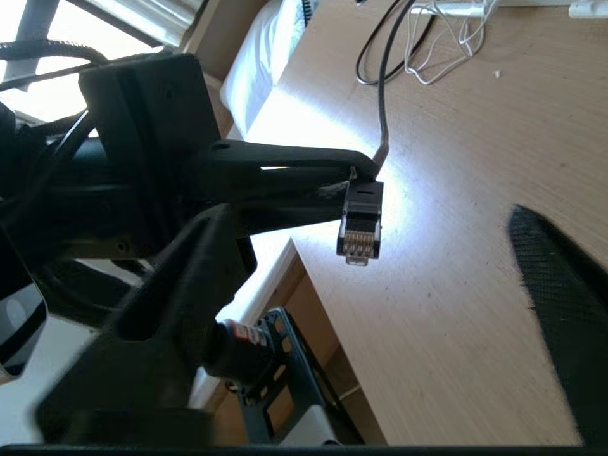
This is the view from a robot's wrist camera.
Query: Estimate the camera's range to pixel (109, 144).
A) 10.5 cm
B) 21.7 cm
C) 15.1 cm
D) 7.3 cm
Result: C)
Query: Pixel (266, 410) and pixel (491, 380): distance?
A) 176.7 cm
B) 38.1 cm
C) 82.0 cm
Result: B)
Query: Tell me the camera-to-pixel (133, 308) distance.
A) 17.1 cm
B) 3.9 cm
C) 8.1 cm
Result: C)
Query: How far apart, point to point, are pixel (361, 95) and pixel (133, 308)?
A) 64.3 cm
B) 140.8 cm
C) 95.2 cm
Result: A)
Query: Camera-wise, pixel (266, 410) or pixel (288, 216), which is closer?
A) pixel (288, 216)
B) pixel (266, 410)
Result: A)
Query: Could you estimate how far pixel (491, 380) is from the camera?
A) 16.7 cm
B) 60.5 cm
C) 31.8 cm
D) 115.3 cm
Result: C)
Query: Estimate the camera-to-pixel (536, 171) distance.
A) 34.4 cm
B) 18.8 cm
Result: A)
